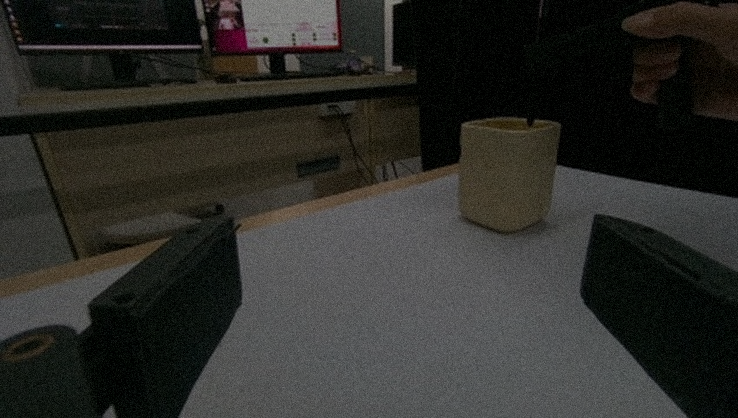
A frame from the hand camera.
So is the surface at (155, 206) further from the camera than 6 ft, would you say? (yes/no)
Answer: No
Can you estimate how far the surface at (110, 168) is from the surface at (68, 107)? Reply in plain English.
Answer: Around 0.7 ft, point to point.
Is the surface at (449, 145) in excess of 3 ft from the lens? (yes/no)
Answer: Yes
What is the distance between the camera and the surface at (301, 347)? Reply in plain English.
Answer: It's about 0.8 ft away.
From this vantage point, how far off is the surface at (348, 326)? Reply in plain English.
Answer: I'd say 0.9 ft.
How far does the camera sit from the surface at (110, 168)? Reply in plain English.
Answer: Somewhere near 4.0 ft.
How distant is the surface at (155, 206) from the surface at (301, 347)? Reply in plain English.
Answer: 4.3 ft or so.
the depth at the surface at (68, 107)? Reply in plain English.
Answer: The camera is 3.5 ft from the surface at (68, 107).
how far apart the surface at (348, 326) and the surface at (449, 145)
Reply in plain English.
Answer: My estimate is 4.5 ft.
